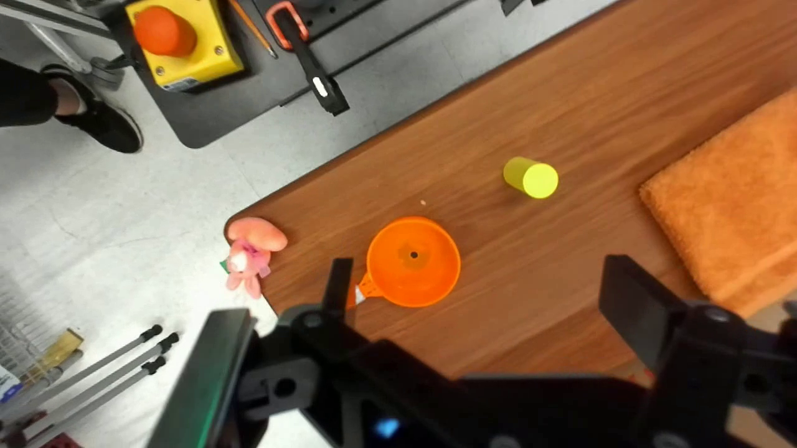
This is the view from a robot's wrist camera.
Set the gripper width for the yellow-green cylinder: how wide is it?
2.8cm
